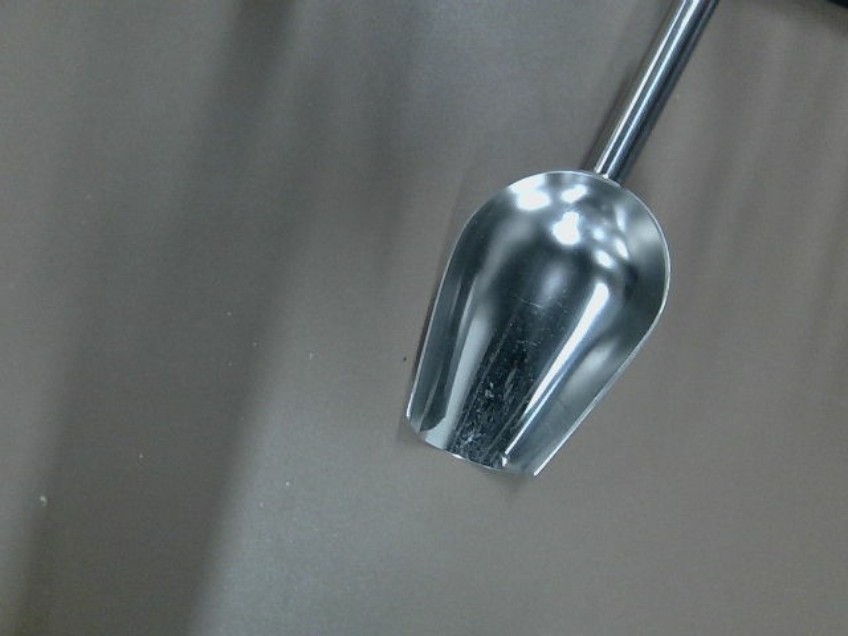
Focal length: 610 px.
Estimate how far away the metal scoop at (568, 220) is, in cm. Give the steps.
Actual size ~ 7.9 cm
Edge pixels: (502, 190), (668, 265)
Size in pixels = sqrt((668 - 502)**2 + (265 - 190)**2) = 182 px
Depth = focal length * actual size / size in pixels = 610 * 7.9 / 182 = 26.5 cm
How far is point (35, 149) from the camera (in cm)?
27.9
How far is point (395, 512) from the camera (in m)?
0.307
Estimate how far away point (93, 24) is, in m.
0.279
